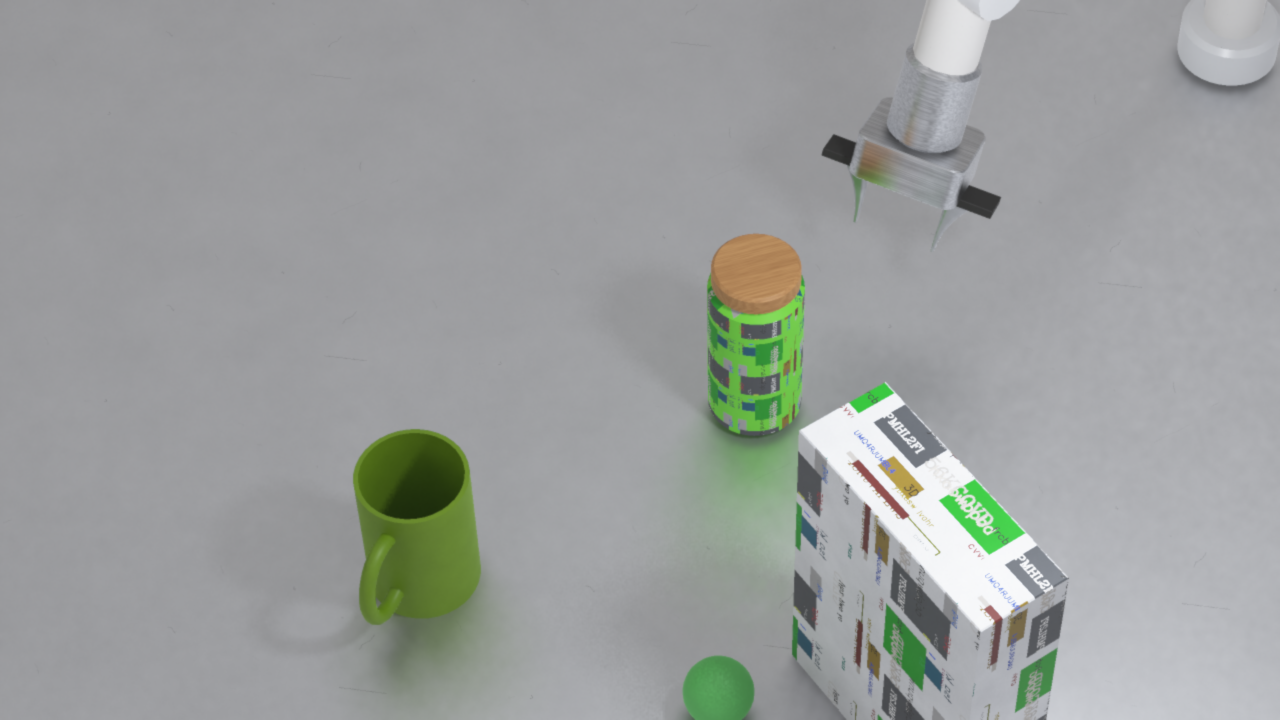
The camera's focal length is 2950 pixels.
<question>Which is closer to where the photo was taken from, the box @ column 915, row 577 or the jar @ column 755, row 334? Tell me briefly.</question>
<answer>Looks like the box.</answer>
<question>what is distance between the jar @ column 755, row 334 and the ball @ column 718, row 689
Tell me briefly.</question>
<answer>Close to 0.22 meters.</answer>
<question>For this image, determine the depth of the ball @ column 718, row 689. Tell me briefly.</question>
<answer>1.73 meters from the camera.</answer>
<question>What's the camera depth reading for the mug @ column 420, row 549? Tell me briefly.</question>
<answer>It's 1.76 meters away.</answer>
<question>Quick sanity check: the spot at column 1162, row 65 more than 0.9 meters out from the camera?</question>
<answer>Yes.</answer>
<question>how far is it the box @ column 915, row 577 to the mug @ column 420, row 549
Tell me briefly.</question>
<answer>The distance is about 0.33 meters.</answer>
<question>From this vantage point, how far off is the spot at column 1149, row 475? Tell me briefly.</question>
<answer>Roughly 1.87 meters.</answer>
